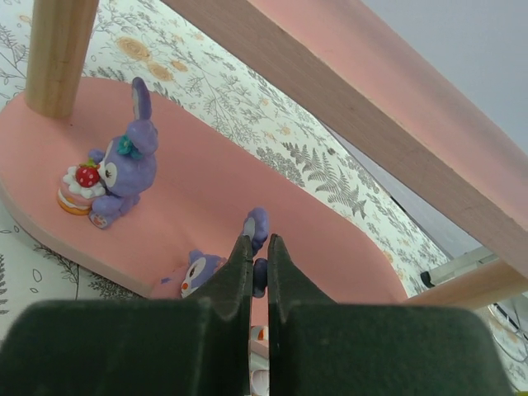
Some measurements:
The gripper is, relative to the strawberry cake near 81,186 in this image, on the right.
Side of the purple bunny toy near 127,165 the gripper is on (as seen in the image): right
